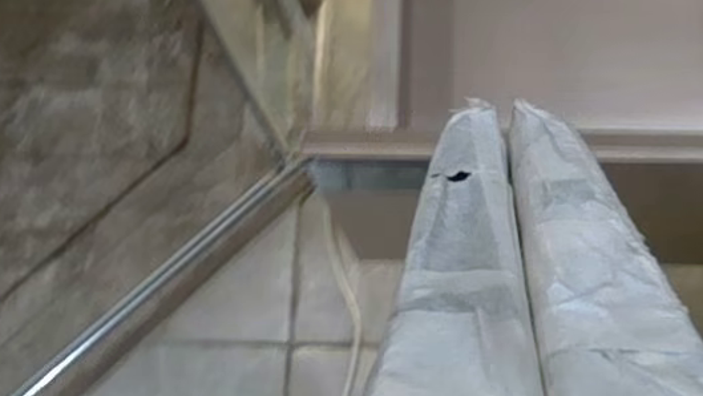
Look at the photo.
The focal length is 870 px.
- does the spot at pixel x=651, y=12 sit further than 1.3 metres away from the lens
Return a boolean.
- false
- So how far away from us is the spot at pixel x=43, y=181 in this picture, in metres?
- About 0.797 metres.
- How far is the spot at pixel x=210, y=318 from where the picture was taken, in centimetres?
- Estimated at 76.6 centimetres.
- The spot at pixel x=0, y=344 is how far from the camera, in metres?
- Maybe 0.765 metres.
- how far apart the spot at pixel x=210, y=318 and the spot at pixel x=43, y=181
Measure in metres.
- Roughly 0.195 metres in a straight line.
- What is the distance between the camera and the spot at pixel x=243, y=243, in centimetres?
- The depth is 77.8 centimetres.
